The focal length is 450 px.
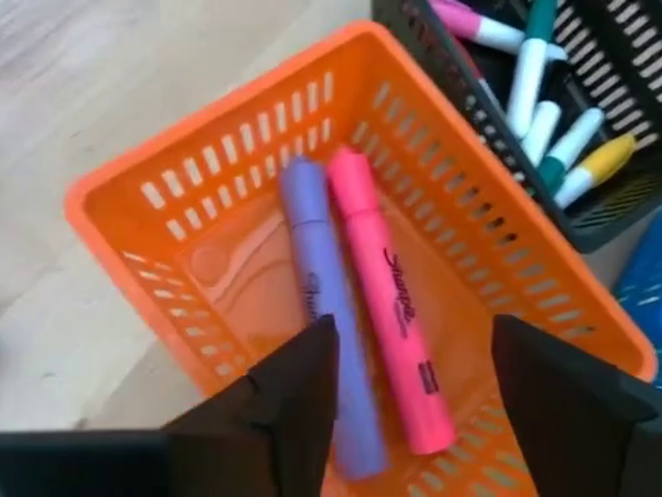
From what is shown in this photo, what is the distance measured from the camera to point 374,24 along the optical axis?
5.95 inches

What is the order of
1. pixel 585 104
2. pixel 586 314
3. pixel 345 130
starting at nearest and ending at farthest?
1. pixel 586 314
2. pixel 345 130
3. pixel 585 104

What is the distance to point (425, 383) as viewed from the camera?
0.527ft

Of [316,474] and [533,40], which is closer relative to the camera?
[316,474]

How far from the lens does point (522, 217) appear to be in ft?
0.474

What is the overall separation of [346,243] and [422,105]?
62 millimetres

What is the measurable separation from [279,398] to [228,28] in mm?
190

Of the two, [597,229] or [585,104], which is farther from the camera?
[585,104]

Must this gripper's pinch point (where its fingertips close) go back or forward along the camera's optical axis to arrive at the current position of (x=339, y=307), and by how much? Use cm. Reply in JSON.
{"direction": "forward", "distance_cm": 5.5}

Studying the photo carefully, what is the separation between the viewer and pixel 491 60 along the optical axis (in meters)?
0.221

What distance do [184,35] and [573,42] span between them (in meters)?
0.189

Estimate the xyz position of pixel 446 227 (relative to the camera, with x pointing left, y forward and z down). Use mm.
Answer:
(-47, 179, -9)

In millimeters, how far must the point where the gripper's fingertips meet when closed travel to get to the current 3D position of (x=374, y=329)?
64

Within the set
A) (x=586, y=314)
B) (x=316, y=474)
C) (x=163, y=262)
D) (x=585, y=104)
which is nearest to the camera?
(x=316, y=474)

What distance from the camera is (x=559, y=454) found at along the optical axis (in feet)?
0.236

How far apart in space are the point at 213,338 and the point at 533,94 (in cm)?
17.2

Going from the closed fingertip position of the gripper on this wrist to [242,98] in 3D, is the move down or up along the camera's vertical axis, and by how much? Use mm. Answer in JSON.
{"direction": "up", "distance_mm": 65}

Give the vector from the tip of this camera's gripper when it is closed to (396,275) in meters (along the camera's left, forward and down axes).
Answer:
(-0.005, 0.061, -0.010)

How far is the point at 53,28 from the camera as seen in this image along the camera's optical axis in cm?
19.5

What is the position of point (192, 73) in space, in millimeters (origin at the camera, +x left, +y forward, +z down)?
(60, 200, -76)

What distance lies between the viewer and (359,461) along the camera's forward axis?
0.497 feet

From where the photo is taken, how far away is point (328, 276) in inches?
6.54

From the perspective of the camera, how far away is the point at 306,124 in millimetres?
170

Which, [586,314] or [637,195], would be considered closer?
[586,314]

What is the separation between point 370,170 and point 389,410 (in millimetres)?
96

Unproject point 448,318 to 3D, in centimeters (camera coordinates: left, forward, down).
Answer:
(-5.1, 18.8, 3.0)

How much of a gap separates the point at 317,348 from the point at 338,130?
125 millimetres
